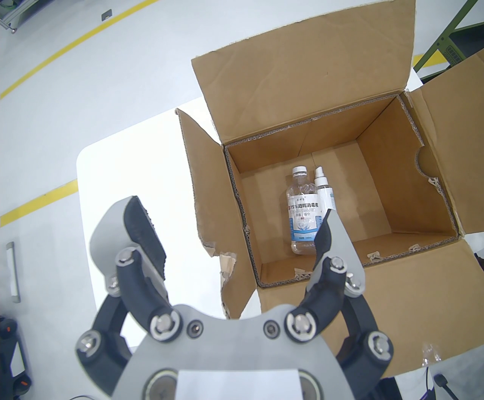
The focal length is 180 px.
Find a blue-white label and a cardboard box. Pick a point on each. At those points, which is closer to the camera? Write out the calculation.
Blue-white label: pixel (304, 214), depth ≈ 35.3 cm
Cardboard box: pixel (313, 92), depth ≈ 26.1 cm
Comparison: 26.1 < 35.3
Closer to the camera: cardboard box
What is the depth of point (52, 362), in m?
1.104
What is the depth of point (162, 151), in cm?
50.0
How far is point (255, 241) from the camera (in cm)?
39.9
